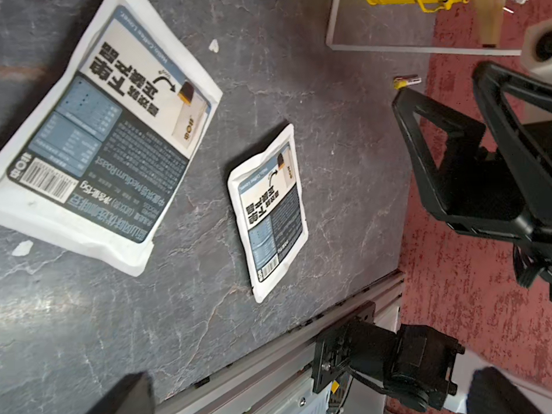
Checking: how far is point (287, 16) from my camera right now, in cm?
around 32.7 centimeters
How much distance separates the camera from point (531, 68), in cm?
around 24.1 centimeters
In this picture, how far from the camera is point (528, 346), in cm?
around 72.1 centimeters
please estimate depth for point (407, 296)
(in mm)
around 840 millimeters
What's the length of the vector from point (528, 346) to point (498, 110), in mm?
around 722 millimeters
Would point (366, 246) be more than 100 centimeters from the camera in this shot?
no
